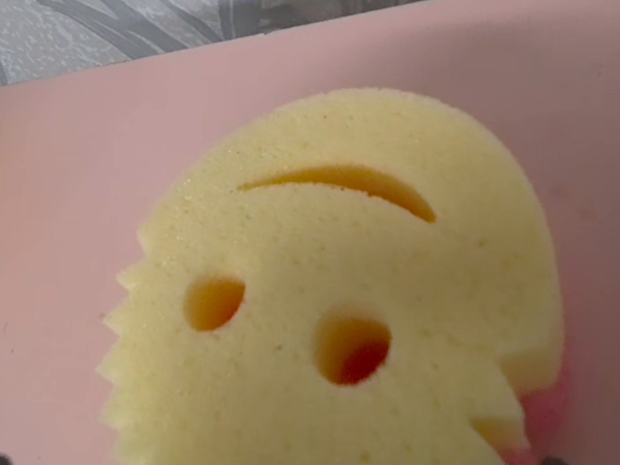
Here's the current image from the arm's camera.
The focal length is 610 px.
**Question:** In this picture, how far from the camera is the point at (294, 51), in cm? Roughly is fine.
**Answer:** roughly 24cm

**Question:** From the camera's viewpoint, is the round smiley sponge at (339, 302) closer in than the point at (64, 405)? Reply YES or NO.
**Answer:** YES

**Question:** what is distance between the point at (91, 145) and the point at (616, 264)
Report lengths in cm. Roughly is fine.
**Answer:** roughly 21cm

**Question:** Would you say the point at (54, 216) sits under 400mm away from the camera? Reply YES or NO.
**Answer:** YES

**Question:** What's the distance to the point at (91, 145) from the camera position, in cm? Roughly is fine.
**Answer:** roughly 26cm

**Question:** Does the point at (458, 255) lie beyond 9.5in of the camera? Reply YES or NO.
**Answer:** NO

